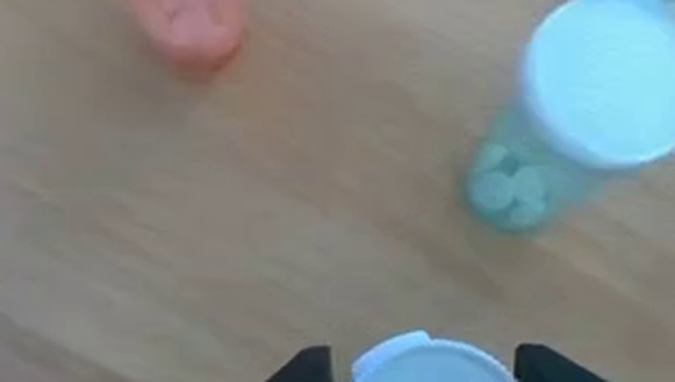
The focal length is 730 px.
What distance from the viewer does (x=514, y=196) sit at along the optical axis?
6.12 inches

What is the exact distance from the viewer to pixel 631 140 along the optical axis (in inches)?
4.04

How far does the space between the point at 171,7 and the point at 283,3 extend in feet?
0.12

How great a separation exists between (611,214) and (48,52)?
133 mm

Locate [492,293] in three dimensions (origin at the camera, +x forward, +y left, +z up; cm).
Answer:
(15.8, -3.4, -2.3)

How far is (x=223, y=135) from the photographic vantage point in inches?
6.51

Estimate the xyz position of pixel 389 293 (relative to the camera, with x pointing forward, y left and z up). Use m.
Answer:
(0.157, -0.011, -0.022)

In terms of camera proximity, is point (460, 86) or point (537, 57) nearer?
point (537, 57)

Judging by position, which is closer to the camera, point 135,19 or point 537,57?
point 537,57

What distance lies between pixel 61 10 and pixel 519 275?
0.393 feet

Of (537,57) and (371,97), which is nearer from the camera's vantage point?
(537,57)

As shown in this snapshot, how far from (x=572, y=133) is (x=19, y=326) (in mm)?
119

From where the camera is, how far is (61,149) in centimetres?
16.3

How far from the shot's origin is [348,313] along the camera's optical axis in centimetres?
15.6

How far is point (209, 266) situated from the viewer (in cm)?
15.8

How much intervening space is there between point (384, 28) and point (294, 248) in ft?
0.19

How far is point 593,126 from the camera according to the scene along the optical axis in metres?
0.10

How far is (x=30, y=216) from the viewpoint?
15.9 cm

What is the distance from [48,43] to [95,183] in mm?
35

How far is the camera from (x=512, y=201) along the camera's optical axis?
156 millimetres

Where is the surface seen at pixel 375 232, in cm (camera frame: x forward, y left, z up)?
(16.1, -0.9, -0.9)
